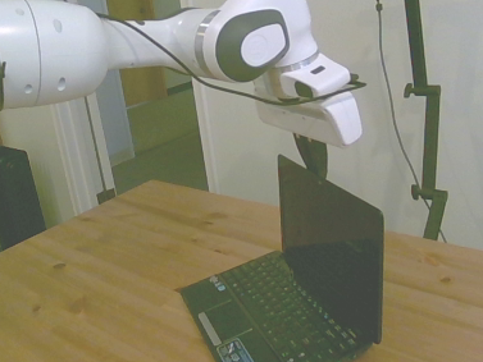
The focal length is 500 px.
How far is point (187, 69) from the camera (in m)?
0.685
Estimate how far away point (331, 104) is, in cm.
65.6
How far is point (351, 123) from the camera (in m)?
0.669
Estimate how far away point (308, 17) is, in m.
0.669
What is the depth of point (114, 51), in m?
0.616
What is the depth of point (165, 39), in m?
0.678
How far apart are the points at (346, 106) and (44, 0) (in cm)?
39.2
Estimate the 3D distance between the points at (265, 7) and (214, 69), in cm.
10.2
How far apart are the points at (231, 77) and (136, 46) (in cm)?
13.2
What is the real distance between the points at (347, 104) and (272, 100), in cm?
14.7
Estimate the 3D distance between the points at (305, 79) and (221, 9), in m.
0.145
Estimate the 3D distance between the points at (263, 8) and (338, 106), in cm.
16.3
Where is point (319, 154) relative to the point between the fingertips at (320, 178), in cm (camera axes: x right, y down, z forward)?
-0.9, -4.1, -3.8
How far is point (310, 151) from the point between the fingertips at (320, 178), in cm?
6.0
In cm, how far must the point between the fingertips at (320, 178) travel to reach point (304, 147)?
6.3
